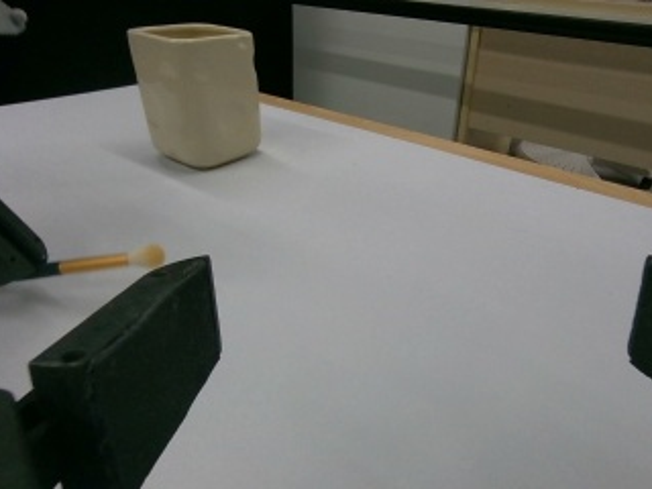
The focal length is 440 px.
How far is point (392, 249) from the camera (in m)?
0.293
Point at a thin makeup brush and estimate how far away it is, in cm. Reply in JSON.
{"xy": [145, 257], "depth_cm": 24.6}
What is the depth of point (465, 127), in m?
1.554
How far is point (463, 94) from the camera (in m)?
1.500
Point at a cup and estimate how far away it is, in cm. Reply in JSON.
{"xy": [192, 56], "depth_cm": 33.8}
